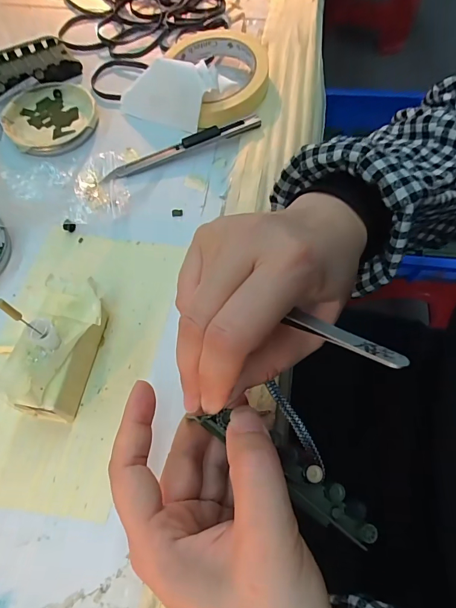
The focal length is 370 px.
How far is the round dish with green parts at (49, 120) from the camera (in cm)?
33.0
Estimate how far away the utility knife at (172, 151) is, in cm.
30.9
